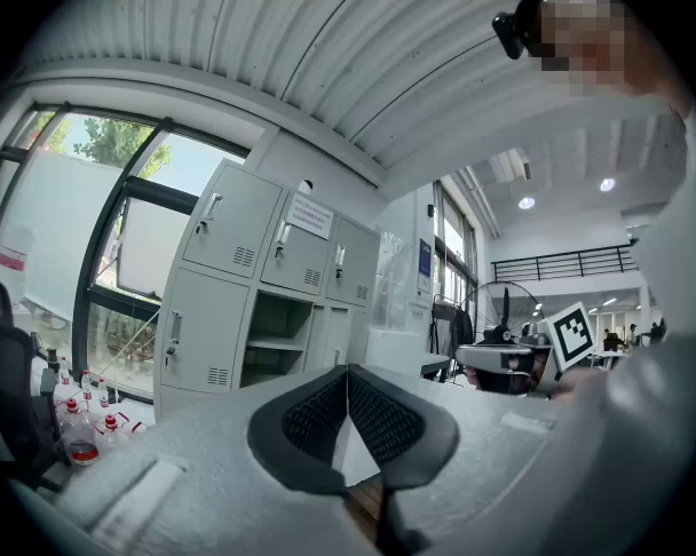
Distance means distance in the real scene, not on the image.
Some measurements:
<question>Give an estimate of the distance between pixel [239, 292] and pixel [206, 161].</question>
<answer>141.8 cm</answer>
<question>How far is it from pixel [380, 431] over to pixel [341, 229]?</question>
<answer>86.7 cm</answer>
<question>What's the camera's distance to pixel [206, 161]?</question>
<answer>107.3 cm</answer>
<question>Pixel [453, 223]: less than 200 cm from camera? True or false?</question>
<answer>False</answer>
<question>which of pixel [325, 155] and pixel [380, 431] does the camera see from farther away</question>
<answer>Pixel [325, 155]</answer>
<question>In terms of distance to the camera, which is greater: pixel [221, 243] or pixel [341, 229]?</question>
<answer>Pixel [341, 229]</answer>
